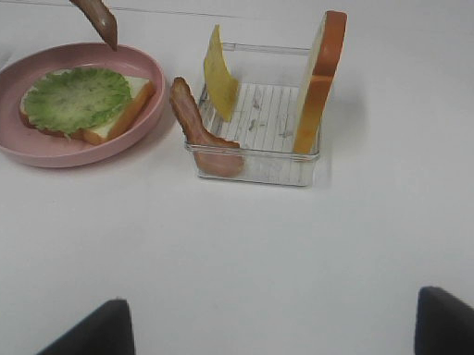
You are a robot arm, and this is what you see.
In the camera's view, which way, right or left, should the bread slice at x=324, y=57 be pushed to move it away from the gripper?
right

Fill the blank with left or right so the sentence is incorrect for the camera view: 'The gripper is not to the ___ of the bread slice at x=324, y=57.'
left

